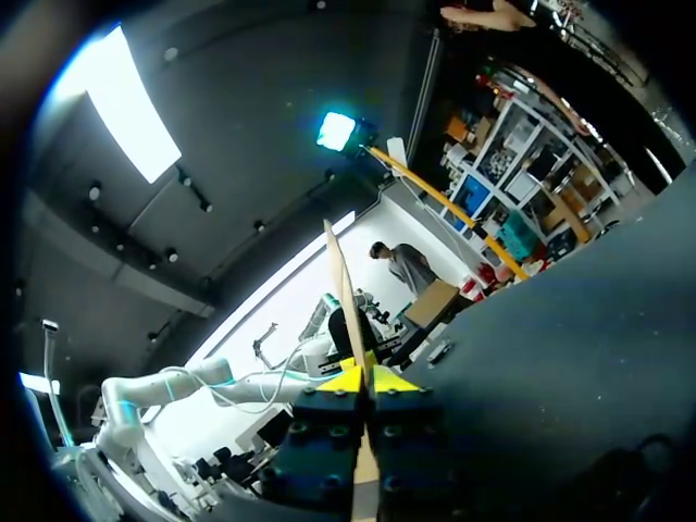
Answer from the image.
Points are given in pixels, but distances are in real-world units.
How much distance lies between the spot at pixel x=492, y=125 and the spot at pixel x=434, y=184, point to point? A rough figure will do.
197 centimetres
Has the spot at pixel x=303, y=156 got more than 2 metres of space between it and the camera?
yep
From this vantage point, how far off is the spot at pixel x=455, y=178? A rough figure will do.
283 centimetres
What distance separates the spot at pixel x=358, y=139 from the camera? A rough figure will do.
110 centimetres
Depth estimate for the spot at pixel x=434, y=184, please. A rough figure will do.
362 centimetres
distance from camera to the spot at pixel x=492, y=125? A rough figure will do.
165 centimetres
